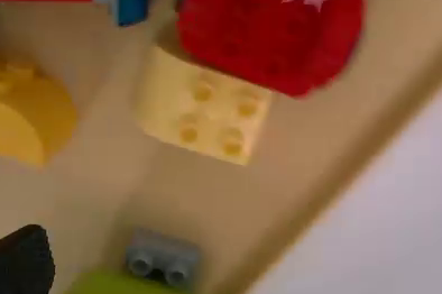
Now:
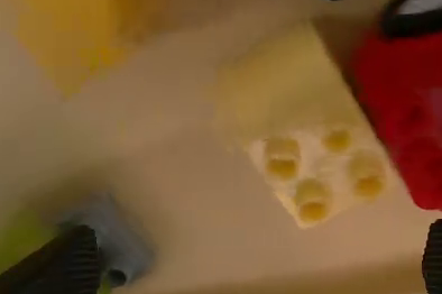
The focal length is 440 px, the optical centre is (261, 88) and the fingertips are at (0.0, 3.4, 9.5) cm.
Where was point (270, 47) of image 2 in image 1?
[144, 74]
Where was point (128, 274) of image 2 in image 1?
[183, 271]
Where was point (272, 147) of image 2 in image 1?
[177, 128]
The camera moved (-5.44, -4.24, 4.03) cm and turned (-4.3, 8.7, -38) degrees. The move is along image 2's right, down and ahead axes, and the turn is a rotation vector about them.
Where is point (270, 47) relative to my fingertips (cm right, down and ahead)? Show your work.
Same point in image 1: (144, 74)
Lens distortion: small
Without the rotation = (144, 74) rotated by (4.3, -8.7, 38) degrees = (119, -54)
Shift in x = 119 - 270 = -151 px
Pixels from centre = 119 - 261 = -142 px
Depth = (focal length * move right - pixels from centre * move ahead) / shift = (440 * (-5.44) - (-142) * 4.03) / (-151) = (-2393.6 - (-572.26)) / (-151) = -1821.34 / (-151) = 12.1 cm
Right of the camera = (x - centre x) * depth / focal length = (270 - 261) * 12.1 / 440 = 0.2 cm
Down from the camera = (y - centre y) * depth / focal length = (47 - 88) * 12.1 / 440 = -1.1 cm
Offset = (right, down, depth) - fingertips = (0.2, -1.1, 12.1) - (0.0, 3.4, 9.5) = (0.2, -4.5, 2.6) cm
Between the fingers? no
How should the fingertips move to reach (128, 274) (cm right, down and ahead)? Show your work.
Same point in image 1: (183, 271)
Lens distortion: small
Without the rotation = (183, 271) rotated by (4.3, -8.7, 38) degrees = (28, 134)
Shift in y = 134 - 274 = -140 px
Pixels from centre = 134 - 88 = 46 px
Depth = (focal length * move down - pixels from centre * move ahead) / shift = (440 * (-4.24) - 46 * 4.03) / (-140) = (-1865.6 - 185.38) / (-140) = -2050.98 / (-140) = 14.6 cm
Right of the camera = (x - centre x) * depth / focal length = (128 - 261) * 14.6 / 440 = -4.4 cm
Down from the camera = (y - centre y) * depth / focal length = (274 - 88) * 14.6 / 440 = 6.2 cm
Offset = (right, down, depth) - fingertips = (-4.4, 6.2, 14.6) - (0.0, 3.4, 9.5) = (-4.4, 2.8, 5.1) cm
Between the fingers? no
